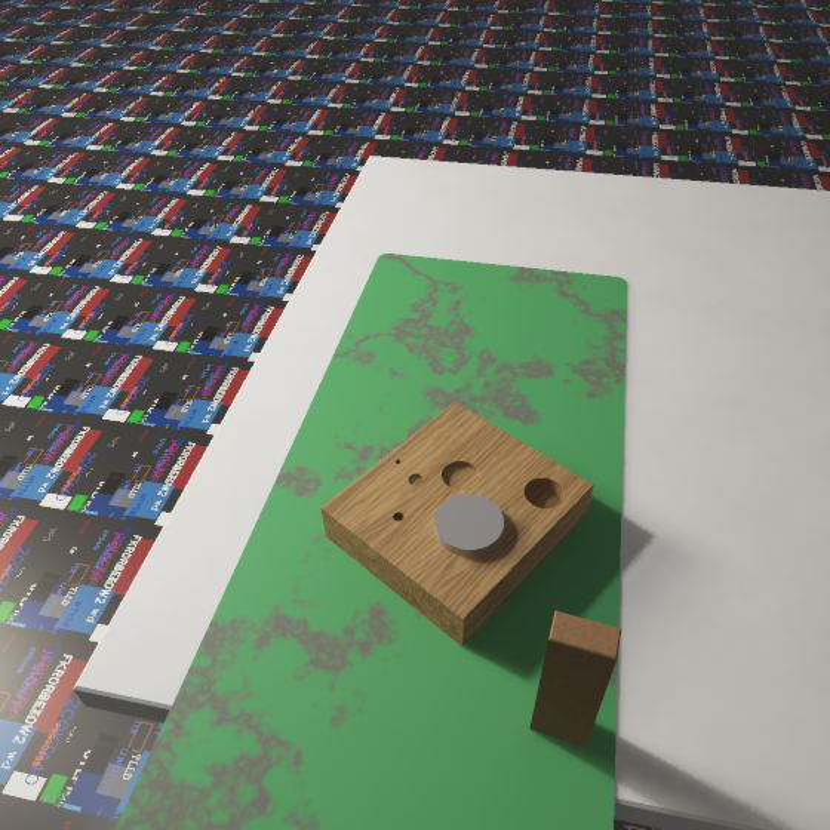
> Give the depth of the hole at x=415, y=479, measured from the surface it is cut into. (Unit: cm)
0.3
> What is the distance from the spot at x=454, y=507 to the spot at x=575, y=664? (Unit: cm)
15.6
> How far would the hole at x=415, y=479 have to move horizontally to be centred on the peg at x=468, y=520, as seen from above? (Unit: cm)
5.6
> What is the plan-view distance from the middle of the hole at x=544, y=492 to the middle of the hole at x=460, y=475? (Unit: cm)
6.0
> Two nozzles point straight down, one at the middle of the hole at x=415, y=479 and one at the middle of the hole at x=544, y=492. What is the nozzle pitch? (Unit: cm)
9.1
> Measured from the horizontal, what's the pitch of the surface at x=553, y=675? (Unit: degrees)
90
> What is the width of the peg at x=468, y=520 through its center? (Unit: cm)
4.7
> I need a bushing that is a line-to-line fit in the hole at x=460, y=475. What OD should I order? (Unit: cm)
2.7
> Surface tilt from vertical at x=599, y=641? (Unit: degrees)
90
